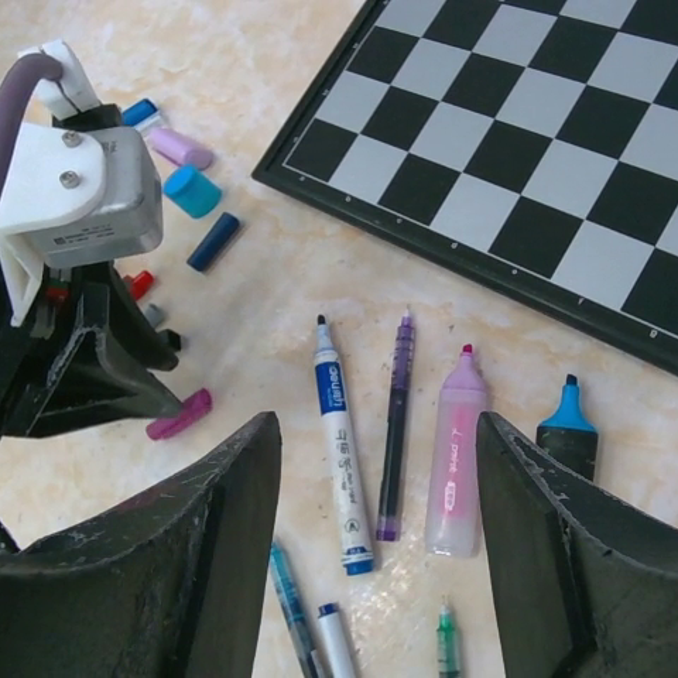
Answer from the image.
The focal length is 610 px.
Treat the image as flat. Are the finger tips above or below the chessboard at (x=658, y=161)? below
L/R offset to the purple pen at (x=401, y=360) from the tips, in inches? right: 0.3in
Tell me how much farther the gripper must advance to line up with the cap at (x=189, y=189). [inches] 9.4in
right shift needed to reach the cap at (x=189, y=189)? no
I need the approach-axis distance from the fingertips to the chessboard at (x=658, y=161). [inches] 7.0in
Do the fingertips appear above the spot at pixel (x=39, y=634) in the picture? yes
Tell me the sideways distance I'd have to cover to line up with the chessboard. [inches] right: 5.2in
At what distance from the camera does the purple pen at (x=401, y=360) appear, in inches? 12.7in
